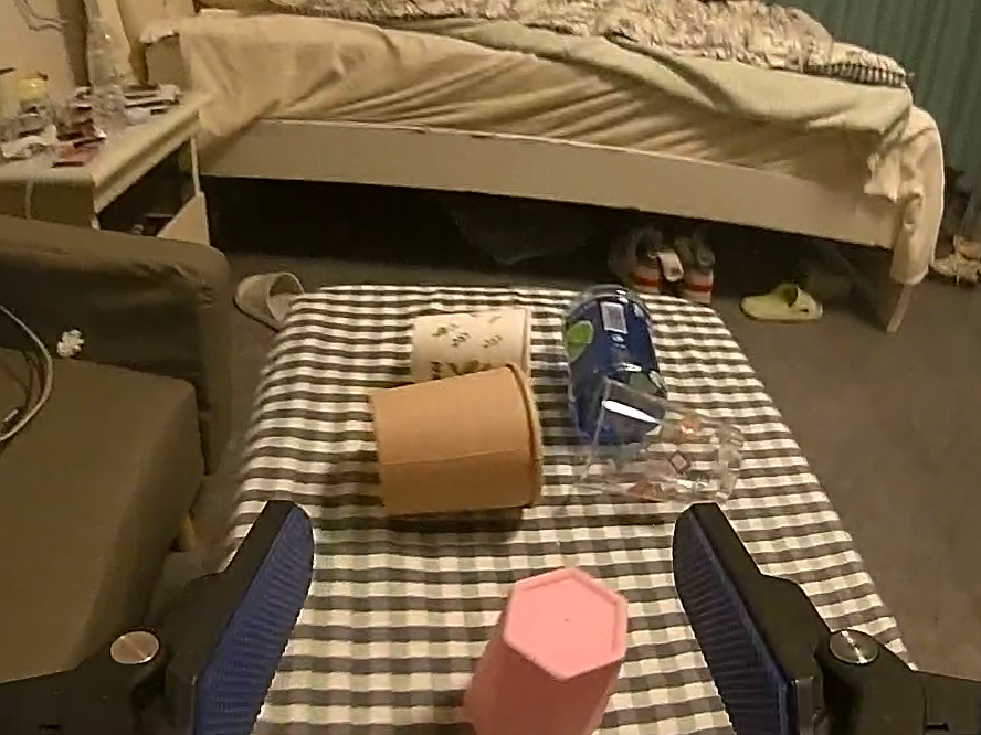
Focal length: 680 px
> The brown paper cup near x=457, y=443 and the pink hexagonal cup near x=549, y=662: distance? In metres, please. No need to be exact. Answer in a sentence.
Taking depth into account, the brown paper cup near x=457, y=443 and the pink hexagonal cup near x=549, y=662 are 0.15 m apart.
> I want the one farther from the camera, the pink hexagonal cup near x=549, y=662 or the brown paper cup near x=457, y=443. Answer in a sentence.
Comparing how far the pink hexagonal cup near x=549, y=662 and the brown paper cup near x=457, y=443 are from the camera, the farther is the brown paper cup.
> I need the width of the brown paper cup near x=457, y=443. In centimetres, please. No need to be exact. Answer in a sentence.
For the brown paper cup near x=457, y=443, the width is 9 cm.
